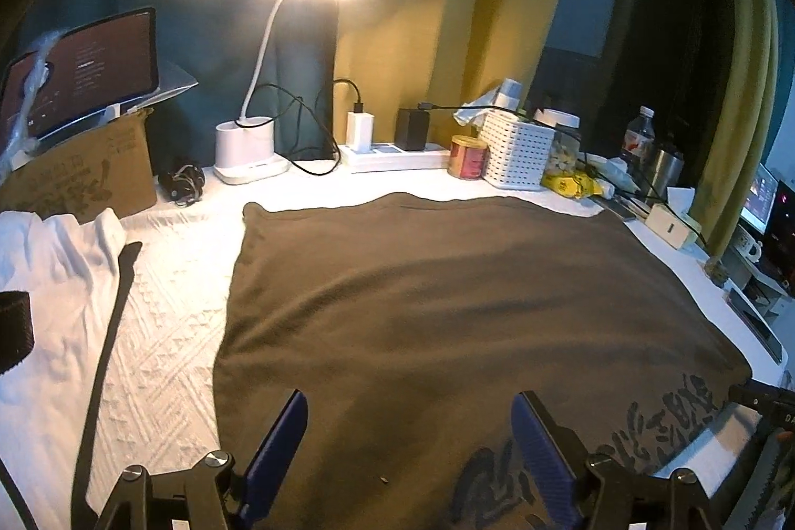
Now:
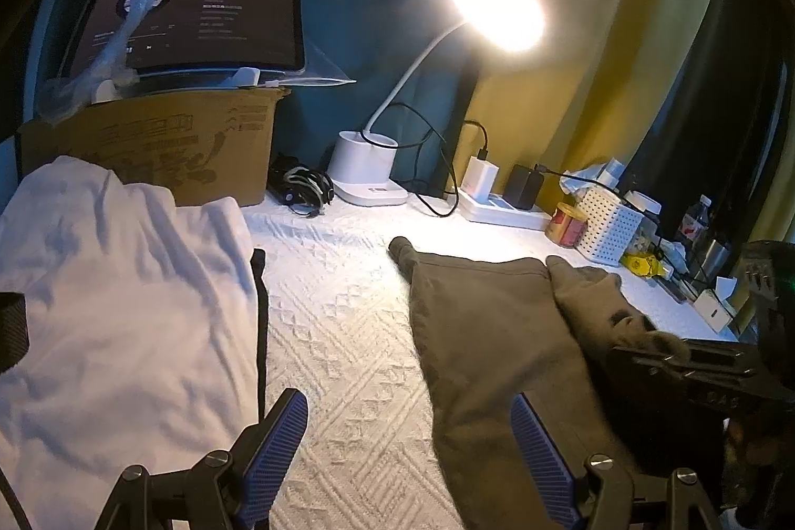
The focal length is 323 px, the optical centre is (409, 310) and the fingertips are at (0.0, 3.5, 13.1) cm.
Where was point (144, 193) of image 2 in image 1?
[55, 222]
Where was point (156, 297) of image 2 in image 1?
[61, 291]
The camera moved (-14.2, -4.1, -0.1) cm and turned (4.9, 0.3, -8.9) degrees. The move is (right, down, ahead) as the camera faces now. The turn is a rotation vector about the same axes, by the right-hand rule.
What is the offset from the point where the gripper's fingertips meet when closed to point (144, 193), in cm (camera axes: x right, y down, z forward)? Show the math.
In image 1: (55, 222)
Lens distortion: too large to triangulate
Estimated depth: about 16.7 cm
Right of the camera: about -19.7 cm
Down from the camera: about -8.7 cm
From the fingertips = (right, down, depth) - fingertips = (-19.7, -8.7, 16.7) - (0.0, 3.5, 13.1) = (-19.7, -12.2, 3.6) cm
If I closed now, would that point be between the fingertips? no
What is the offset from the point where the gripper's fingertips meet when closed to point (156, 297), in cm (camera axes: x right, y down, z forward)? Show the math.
In image 1: (61, 291)
Lens distortion: too large to triangulate
Estimated depth: about 15.3 cm
Right of the camera: about -15.5 cm
Down from the camera: about -0.8 cm
From the fingertips = (right, down, depth) - fingertips = (-15.5, -0.8, 15.3) - (0.0, 3.5, 13.1) = (-15.5, -4.3, 2.2) cm
If I closed now, would that point be between the fingertips? no
